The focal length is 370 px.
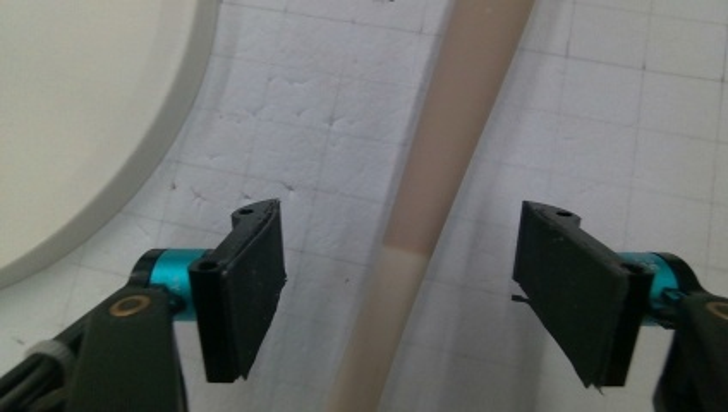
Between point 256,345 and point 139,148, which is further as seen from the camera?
point 139,148

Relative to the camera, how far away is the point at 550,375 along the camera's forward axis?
0.109m

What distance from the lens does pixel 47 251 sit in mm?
115

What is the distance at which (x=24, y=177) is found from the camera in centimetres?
11.4

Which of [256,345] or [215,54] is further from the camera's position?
[215,54]

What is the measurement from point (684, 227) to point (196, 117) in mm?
159

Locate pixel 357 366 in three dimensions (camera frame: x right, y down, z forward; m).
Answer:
(-0.002, 0.045, 0.104)

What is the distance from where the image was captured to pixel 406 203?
0.105m

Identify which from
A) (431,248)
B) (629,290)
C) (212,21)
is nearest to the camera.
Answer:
(629,290)

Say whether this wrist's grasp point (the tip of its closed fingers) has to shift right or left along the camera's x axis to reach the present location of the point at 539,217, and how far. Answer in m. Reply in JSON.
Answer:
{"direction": "right", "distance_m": 0.030}

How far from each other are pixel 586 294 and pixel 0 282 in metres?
0.163

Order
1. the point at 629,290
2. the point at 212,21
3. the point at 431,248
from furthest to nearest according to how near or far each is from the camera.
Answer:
the point at 212,21, the point at 431,248, the point at 629,290

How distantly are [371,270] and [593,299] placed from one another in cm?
6.2

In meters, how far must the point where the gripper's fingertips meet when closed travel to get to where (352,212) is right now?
0.015

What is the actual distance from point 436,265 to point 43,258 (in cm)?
12.4

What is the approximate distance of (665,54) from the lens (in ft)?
0.391

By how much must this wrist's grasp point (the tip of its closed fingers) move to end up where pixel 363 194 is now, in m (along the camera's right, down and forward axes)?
(-0.010, -0.011, 0.005)

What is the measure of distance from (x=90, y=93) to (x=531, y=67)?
141mm

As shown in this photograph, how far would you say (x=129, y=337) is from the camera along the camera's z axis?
0.185 feet

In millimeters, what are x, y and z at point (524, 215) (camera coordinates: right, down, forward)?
(39, 2, 92)

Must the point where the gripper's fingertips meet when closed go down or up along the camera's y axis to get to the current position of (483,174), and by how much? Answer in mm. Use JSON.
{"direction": "up", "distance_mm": 18}

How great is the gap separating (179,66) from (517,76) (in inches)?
4.27

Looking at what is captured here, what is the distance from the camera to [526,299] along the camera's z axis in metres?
0.112

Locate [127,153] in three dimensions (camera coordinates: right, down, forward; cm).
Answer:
(-7.3, -1.6, 11.4)

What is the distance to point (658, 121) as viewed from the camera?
11.7 centimetres

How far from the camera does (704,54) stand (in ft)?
0.389
